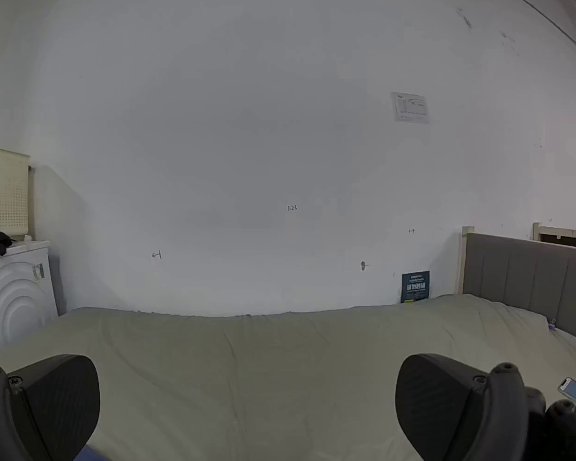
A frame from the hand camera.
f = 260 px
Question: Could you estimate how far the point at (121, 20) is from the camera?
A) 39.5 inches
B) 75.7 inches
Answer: A

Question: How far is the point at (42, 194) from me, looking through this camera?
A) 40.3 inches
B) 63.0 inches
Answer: A

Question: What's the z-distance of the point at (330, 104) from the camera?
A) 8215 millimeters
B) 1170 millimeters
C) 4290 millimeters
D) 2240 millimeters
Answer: B

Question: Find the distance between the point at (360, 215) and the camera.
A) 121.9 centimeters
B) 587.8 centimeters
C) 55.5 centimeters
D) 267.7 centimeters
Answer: A

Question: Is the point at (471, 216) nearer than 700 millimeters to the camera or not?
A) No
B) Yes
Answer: A

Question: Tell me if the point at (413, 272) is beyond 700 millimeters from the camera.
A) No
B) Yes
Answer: B

